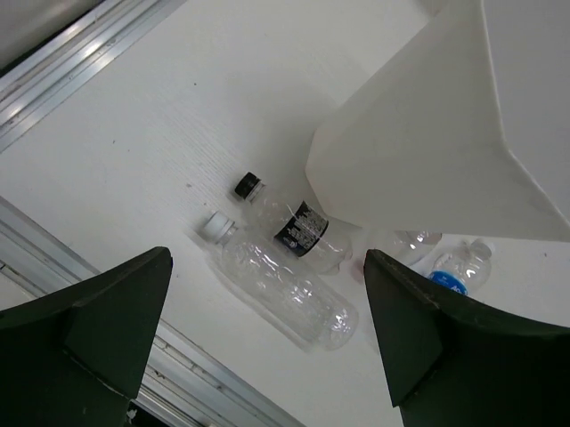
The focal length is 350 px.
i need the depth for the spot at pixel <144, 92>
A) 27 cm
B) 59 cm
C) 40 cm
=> C
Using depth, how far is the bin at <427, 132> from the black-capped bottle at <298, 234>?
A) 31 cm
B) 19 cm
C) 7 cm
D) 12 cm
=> B
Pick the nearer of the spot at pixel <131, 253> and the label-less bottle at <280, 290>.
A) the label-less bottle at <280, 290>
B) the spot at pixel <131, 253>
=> B
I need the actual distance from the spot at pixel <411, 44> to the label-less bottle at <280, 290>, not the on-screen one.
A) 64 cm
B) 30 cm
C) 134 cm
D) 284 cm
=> B
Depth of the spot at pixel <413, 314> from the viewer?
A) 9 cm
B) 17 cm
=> A
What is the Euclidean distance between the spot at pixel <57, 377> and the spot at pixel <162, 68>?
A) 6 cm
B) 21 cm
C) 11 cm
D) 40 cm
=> D
